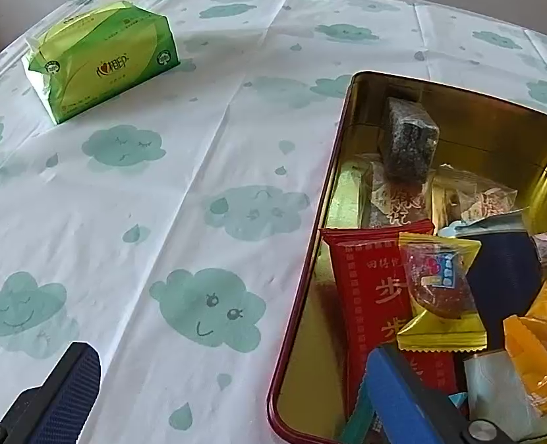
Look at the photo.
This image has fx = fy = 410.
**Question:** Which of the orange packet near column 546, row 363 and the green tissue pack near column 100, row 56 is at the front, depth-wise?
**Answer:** orange packet

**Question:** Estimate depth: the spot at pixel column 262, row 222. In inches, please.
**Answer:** 9.7

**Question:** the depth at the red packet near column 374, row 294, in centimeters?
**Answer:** 18.3

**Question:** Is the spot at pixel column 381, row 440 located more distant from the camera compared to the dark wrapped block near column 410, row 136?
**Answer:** no

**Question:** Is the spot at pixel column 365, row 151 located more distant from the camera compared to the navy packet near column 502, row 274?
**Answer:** yes

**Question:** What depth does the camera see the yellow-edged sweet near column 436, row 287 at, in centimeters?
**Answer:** 16.3

